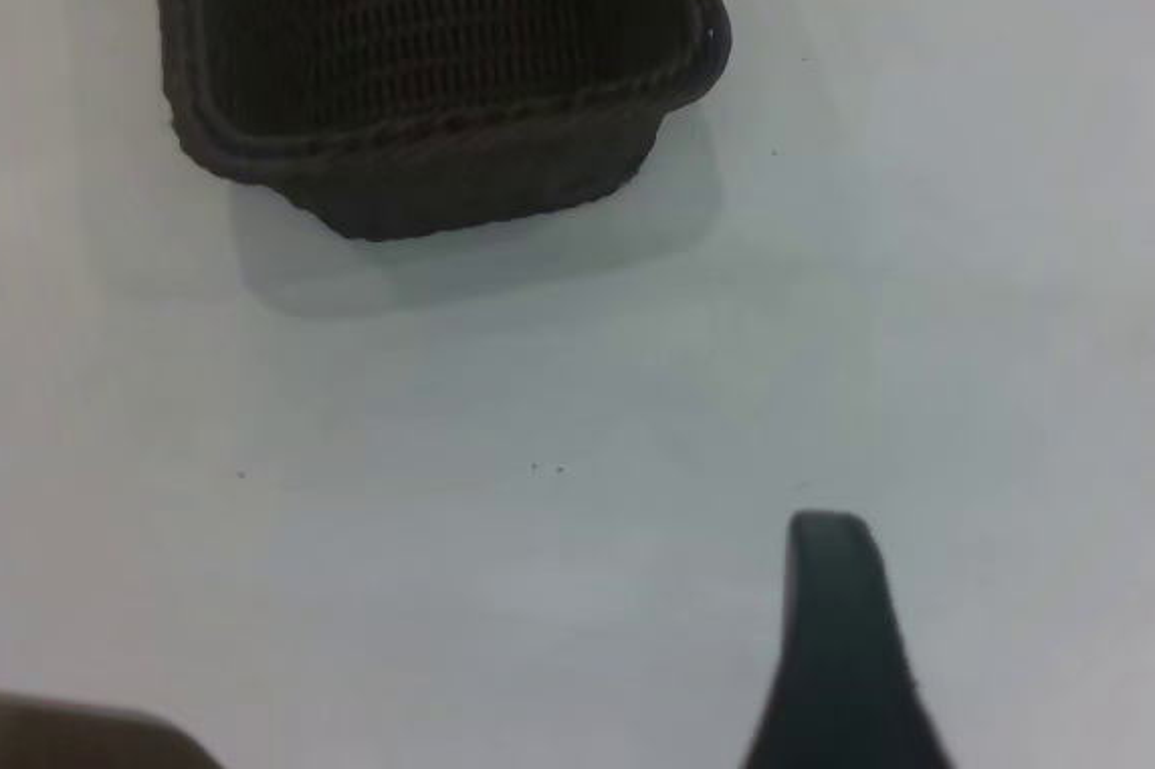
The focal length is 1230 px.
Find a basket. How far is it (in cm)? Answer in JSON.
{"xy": [443, 11], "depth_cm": 55.2}
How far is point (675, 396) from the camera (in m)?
0.480
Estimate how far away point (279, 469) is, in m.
0.458
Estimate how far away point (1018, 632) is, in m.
0.438
